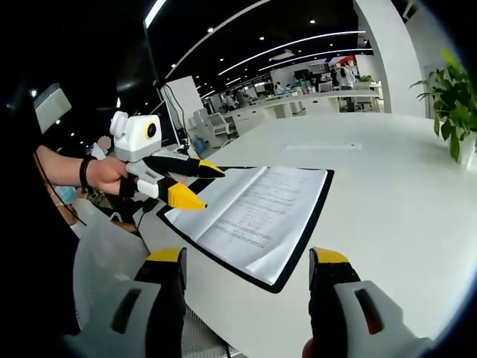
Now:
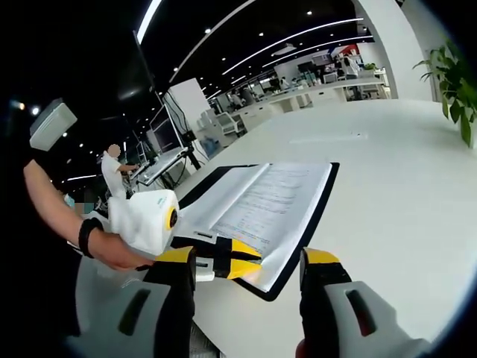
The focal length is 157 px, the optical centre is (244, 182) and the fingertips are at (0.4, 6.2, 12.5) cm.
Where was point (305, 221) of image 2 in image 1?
[304, 221]
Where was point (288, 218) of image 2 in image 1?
[289, 219]
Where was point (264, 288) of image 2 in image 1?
[269, 281]
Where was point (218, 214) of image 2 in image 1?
[219, 211]
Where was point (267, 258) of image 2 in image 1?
[270, 253]
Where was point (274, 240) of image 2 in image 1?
[276, 238]
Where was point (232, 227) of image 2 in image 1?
[233, 224]
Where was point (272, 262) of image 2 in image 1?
[275, 257]
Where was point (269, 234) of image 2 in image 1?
[271, 232]
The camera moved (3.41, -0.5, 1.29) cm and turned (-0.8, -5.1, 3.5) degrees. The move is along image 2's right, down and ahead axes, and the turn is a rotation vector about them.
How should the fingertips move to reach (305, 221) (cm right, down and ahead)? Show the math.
Match in image 1: (304, 221)
Lens distortion: small
Corrected for the turn = (304, 221) rotated by (0.8, 5.1, -3.5) degrees = (323, 216)
Parallax in x = 323 - 305 = 18 px
Pixels from centre = 323 - 244 = 79 px
Depth = (focal length × move right - pixels from centre × move ahead) / parallax = (157 × 3.41 - 79 × 1.29) / 18 = (535.37 - 101.91) / 18 = 433.46 / 18 = 24.1 cm
Right of the camera ≈ 10.0 cm
Down from the camera ≈ 6.4 cm
Offset = (right, down, depth) - fingertips = (10.0, 6.4, 24.1) - (0.4, 6.2, 12.5) = (9.6, 0.2, 11.6) cm
If I closed now, would that point be between the fingertips? no
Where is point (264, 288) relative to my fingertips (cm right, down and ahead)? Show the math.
Match in image 1: (269, 281)
Lens distortion: too large to triangulate
Depth ≈ 16.8 cm
Right of the camera ≈ 2.6 cm
Down from the camera ≈ 13.6 cm
Offset = (right, down, depth) - fingertips = (2.6, 13.6, 16.8) - (0.4, 6.2, 12.5) = (2.2, 7.4, 4.3) cm
If I closed now, would that point be between the fingertips? no
